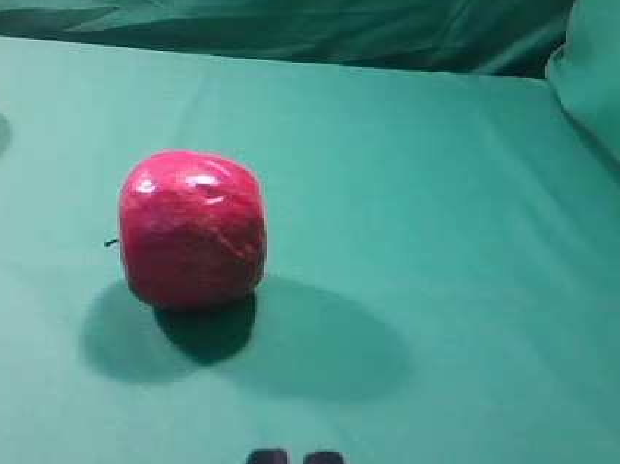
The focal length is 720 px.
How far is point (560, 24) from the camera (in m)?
0.692
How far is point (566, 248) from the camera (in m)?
0.442
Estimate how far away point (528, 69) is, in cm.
71.3
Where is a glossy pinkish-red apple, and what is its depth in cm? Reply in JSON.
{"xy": [194, 227], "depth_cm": 32.5}
